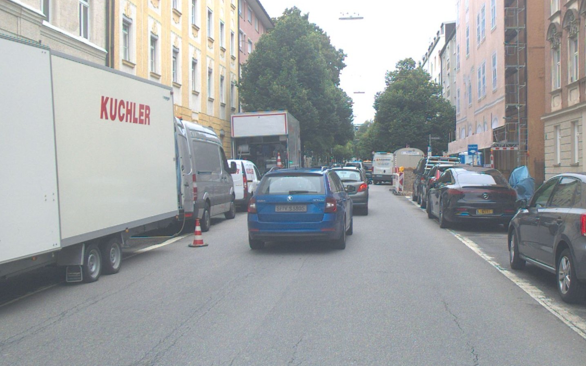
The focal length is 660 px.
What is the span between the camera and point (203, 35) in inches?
1655

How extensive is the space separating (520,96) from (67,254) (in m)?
34.3

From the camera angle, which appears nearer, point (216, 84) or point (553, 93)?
point (553, 93)

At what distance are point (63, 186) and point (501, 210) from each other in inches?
420

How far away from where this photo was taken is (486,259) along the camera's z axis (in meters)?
10.7

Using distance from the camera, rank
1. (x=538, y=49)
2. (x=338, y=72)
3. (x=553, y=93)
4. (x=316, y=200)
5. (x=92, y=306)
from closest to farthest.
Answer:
1. (x=92, y=306)
2. (x=316, y=200)
3. (x=553, y=93)
4. (x=538, y=49)
5. (x=338, y=72)

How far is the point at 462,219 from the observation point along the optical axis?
1576 centimetres

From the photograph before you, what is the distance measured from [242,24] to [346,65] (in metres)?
25.2

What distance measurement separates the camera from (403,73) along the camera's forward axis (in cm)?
6470

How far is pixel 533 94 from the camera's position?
35.4 metres

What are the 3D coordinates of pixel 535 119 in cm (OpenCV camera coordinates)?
(1328, -331, 3541)

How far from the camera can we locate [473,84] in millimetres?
45811

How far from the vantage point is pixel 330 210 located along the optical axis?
36.3 ft

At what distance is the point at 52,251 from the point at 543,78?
108 ft

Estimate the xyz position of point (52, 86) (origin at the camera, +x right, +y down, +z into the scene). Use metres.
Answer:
(-2.76, -1.06, 7.73)

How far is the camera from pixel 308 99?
158 ft

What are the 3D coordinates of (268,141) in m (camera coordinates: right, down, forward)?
(-1.17, -1.87, 31.51)

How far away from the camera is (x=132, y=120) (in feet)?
34.4

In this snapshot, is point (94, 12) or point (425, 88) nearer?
point (94, 12)

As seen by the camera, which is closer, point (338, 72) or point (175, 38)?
point (175, 38)

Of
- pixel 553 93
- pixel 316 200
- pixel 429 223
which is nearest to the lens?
pixel 316 200

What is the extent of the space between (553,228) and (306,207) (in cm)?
466

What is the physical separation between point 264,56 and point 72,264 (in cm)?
4013
